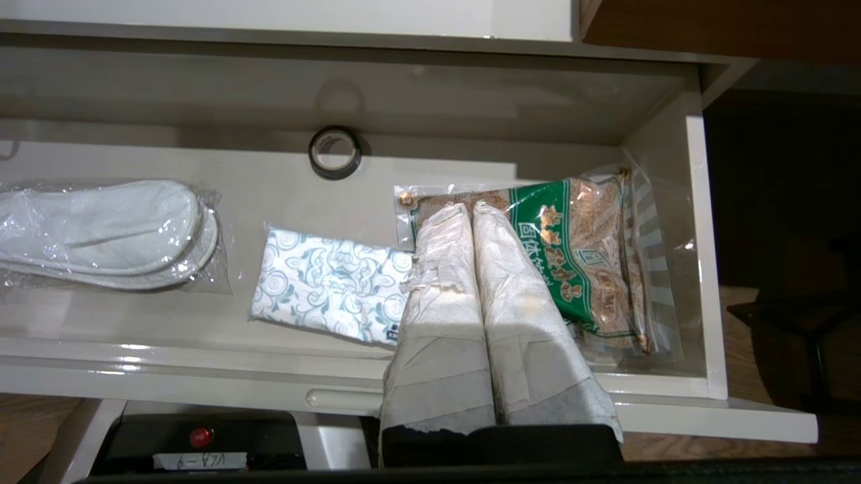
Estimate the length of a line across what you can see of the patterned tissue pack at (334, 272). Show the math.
Physical size ≈ 10.3 cm
Edge pixels: (321, 333), (342, 239)
Size in pixels = √((342 - 321)² + (333 - 239)²) = 96 px
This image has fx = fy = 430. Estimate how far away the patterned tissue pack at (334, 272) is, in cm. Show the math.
Distance = focal length × physical size / size in pixels = 430 × 10.3 / 96 = 46.1 cm
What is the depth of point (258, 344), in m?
0.486
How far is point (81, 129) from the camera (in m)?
0.552
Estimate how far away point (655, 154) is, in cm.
44.3
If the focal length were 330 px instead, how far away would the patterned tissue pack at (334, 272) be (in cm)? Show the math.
Distance = focal length × physical size / size in pixels = 330 × 10.3 / 96 = 35.4 cm
